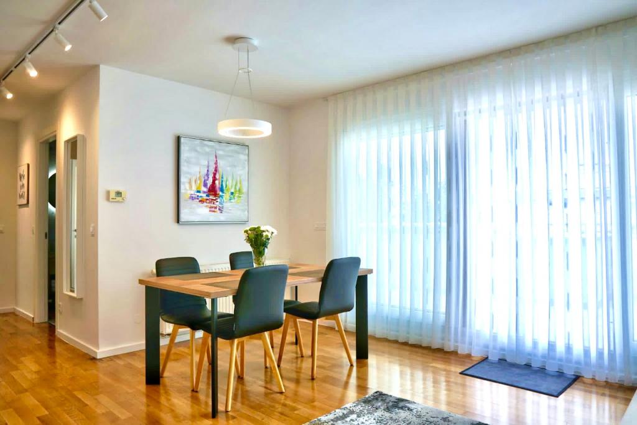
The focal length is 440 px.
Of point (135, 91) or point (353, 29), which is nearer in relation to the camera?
point (353, 29)

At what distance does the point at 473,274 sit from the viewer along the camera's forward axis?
4.05m

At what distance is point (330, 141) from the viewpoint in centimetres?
525

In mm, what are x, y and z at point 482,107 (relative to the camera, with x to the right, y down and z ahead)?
(1494, -952, 4035)

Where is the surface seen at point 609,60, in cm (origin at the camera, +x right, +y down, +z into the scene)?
(219, -115, 334)

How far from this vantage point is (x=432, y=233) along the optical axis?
4.34m

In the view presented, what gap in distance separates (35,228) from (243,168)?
112 inches

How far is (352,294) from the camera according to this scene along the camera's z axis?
3783 mm

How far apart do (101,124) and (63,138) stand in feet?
3.33

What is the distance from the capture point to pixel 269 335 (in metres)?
4.26

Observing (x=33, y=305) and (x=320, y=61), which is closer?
(x=320, y=61)

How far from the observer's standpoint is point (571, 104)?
3.51m

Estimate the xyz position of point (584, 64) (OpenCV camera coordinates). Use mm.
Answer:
(2076, -1156, 3457)

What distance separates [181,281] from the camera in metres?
3.25

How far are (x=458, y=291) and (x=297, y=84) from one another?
272cm

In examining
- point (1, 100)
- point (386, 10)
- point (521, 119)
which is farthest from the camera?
point (1, 100)

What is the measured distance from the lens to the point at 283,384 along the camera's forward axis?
11.0 feet

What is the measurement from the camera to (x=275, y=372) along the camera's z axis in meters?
3.16

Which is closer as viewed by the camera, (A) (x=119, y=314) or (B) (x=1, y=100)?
(A) (x=119, y=314)

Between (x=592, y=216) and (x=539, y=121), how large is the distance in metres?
0.88

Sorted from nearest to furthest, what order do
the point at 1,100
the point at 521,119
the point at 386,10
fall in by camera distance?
1. the point at 386,10
2. the point at 521,119
3. the point at 1,100

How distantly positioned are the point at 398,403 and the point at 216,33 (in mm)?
3027

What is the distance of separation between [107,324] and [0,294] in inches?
130
